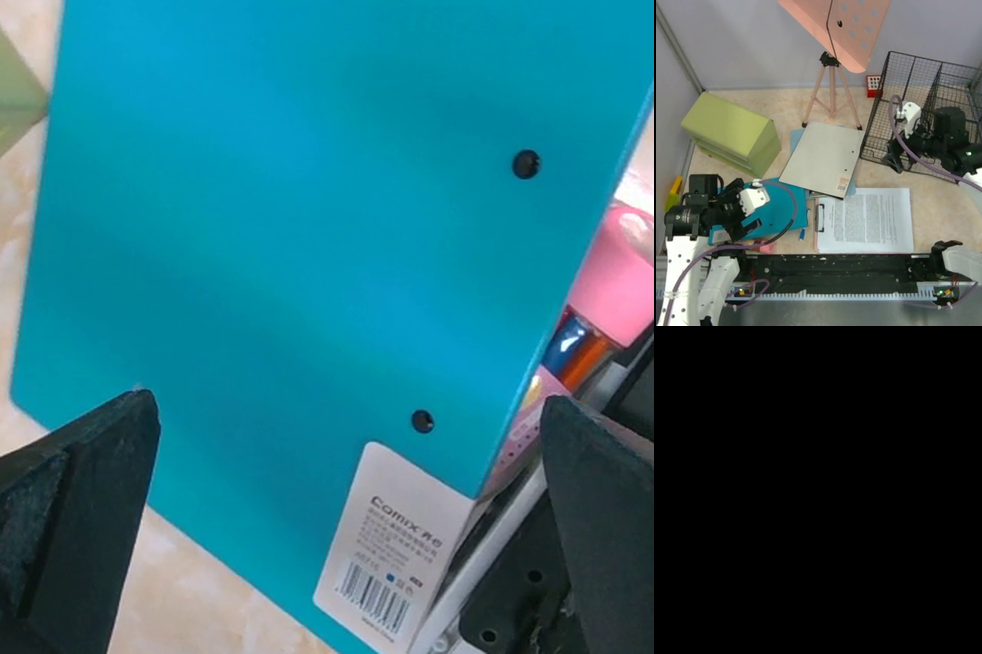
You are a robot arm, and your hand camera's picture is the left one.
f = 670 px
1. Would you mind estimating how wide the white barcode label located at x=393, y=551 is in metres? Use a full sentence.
The white barcode label located at x=393, y=551 has a width of 0.042m.
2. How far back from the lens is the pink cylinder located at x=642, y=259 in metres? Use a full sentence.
From where the picture was taken, the pink cylinder located at x=642, y=259 is about 0.225m away.
